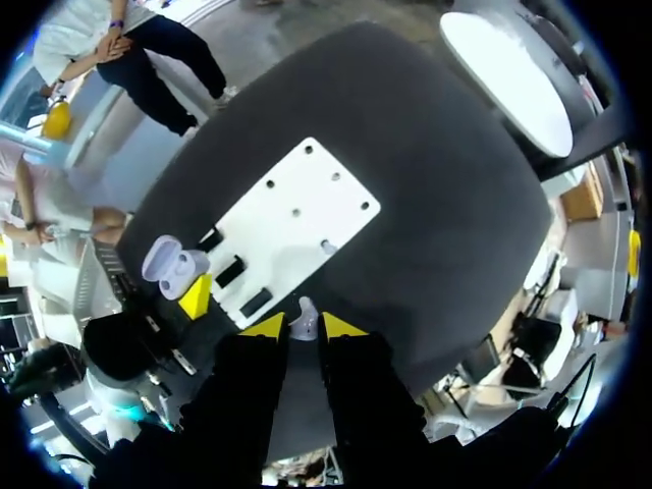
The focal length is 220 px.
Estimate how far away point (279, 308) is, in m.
0.314
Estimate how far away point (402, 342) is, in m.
0.295
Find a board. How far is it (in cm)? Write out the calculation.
Position in the image: (296, 225)
Edge pixels: (245, 194), (315, 271)
Size in the image = √((315 − 245)² + (271 − 194)²) = 104 px
Real size ≈ 16.0 cm
Depth = focal length × real size ÷ size in the image = 220 × 16.0 ÷ 104 = 33.8 cm
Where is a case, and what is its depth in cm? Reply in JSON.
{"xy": [168, 263], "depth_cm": 14.9}
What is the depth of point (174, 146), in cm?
110.1
